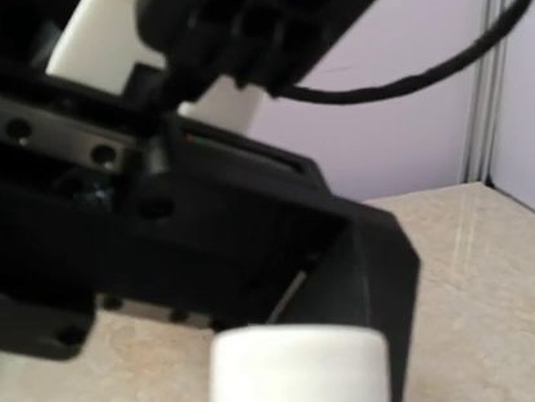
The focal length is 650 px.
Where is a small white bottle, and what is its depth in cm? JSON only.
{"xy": [300, 394], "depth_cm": 7.9}
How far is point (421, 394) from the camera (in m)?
0.53
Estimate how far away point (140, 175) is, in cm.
13.8
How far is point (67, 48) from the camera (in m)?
0.14
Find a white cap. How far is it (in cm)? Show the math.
Position in the image: (280, 370)
Edge pixels: (212, 372), (388, 372)
Size in the image = 388 - 212 = 176 px
True size: about 2.4 cm
Distance = focal length * true size / size in the image = 650 * 2.4 / 176 = 8.9 cm
